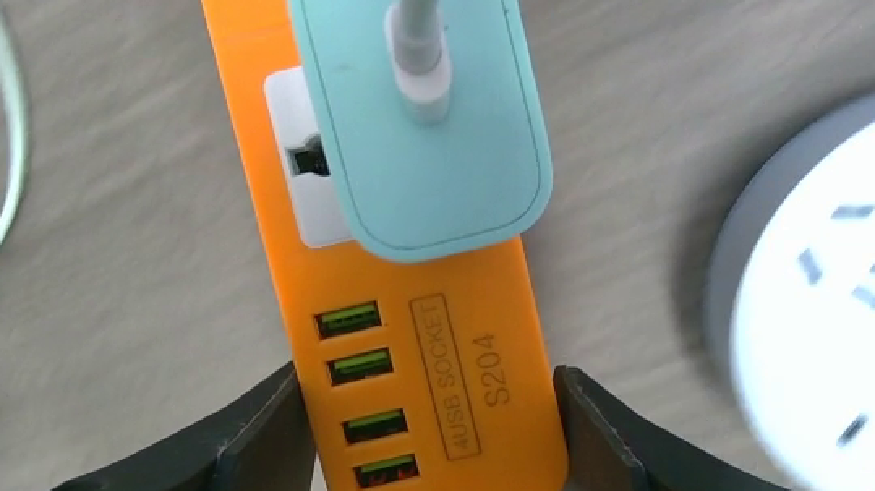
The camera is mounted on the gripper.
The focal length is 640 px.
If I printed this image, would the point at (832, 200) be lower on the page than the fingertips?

no

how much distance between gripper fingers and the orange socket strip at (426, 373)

around 2.5 cm

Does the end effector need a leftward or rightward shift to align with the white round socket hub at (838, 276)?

right

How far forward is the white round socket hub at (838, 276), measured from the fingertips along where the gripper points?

around 1.0 cm

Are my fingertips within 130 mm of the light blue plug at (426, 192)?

yes

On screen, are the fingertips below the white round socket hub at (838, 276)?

yes

